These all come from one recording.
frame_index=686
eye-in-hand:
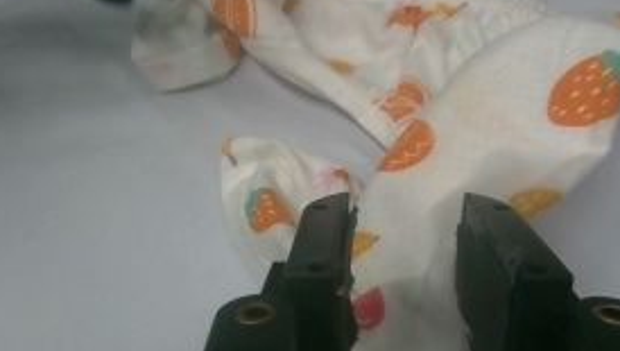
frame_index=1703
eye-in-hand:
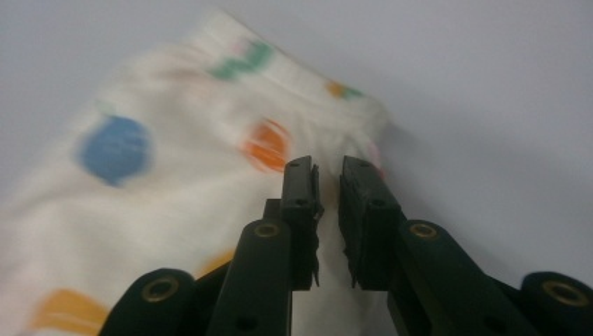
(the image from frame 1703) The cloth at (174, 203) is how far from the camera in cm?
12.3 cm.

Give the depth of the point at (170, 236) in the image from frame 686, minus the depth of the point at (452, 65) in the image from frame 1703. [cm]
6.9 cm.

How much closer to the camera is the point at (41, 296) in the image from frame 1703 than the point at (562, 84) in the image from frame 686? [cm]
3.4 cm.

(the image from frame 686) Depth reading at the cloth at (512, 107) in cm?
15.5 cm.

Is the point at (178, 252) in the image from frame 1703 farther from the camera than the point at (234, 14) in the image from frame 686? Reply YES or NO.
NO.

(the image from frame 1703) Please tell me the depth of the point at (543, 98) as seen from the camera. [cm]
12.9 cm.

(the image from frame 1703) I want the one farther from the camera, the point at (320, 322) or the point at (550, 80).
The point at (550, 80).

